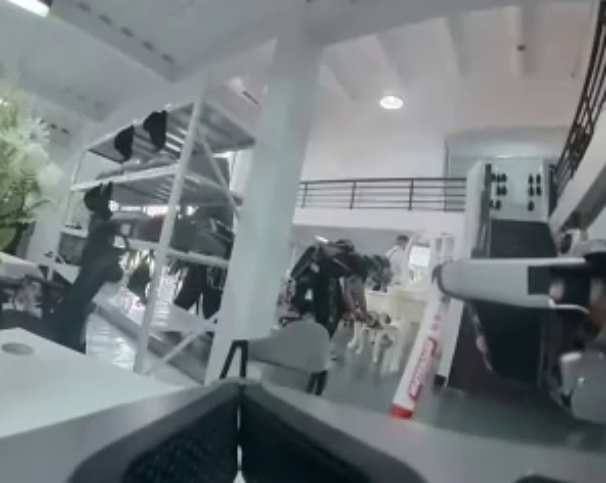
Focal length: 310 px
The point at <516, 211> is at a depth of 7.54m.
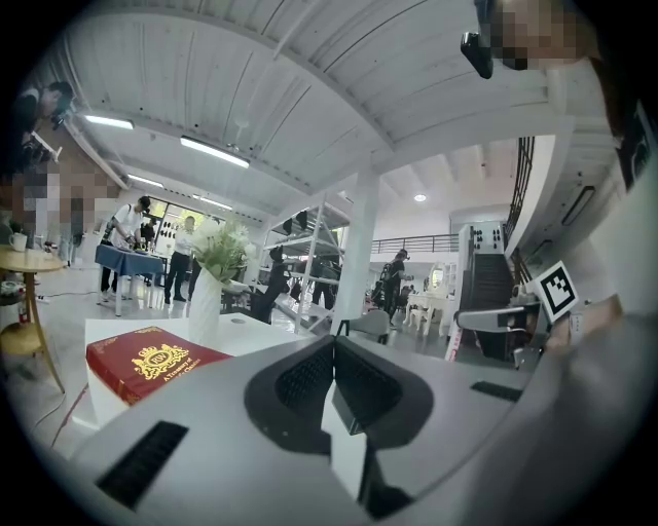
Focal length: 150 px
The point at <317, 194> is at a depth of 2.93m.
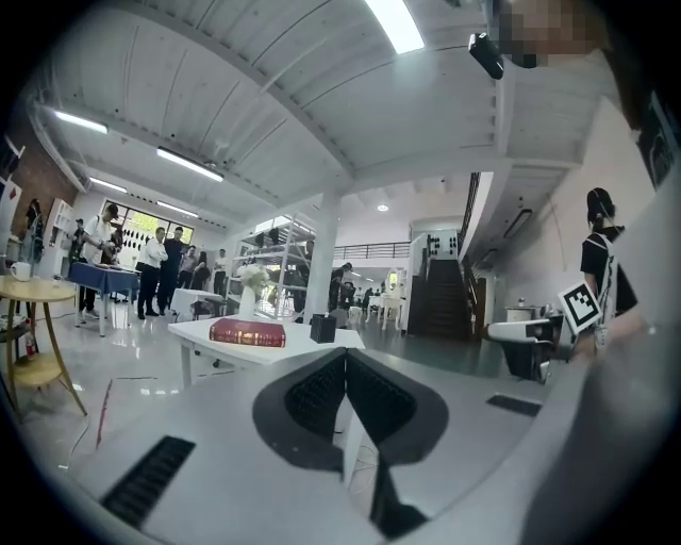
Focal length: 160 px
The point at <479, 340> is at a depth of 2.46m.
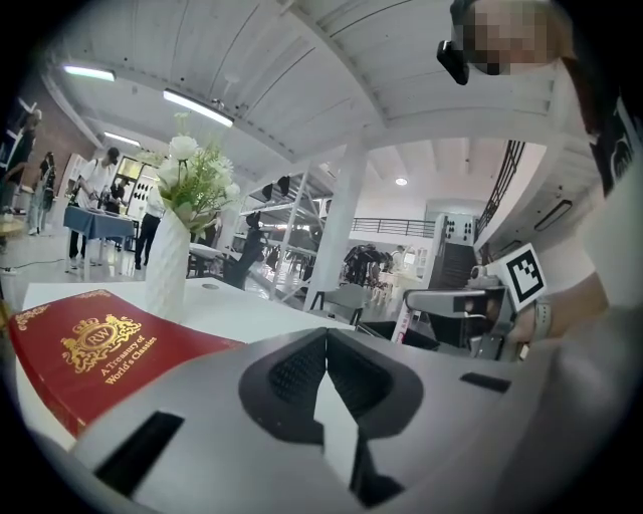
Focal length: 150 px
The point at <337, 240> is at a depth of 1.67m.
